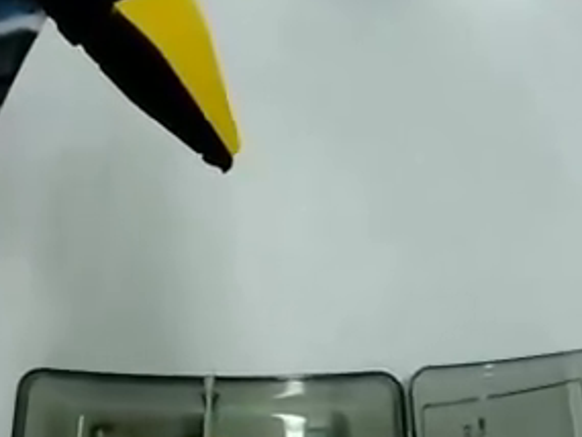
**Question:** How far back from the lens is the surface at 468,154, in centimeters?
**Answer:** Approx. 25.4 cm

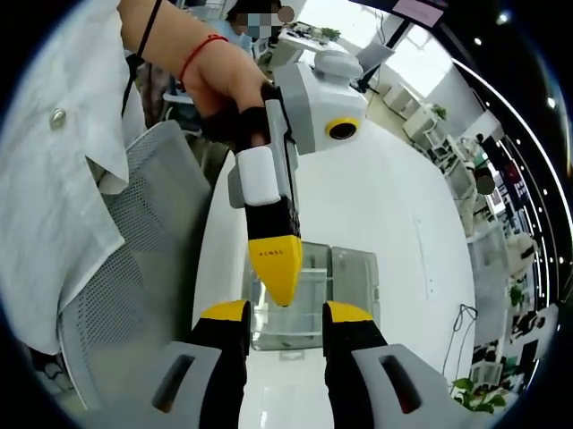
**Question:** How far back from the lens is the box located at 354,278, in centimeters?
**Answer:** Approx. 31.2 cm

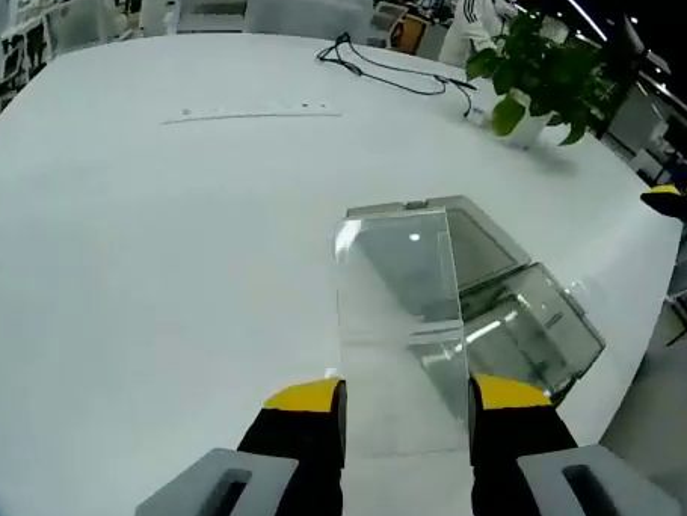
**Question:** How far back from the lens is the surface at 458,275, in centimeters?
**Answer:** Approx. 27.2 cm

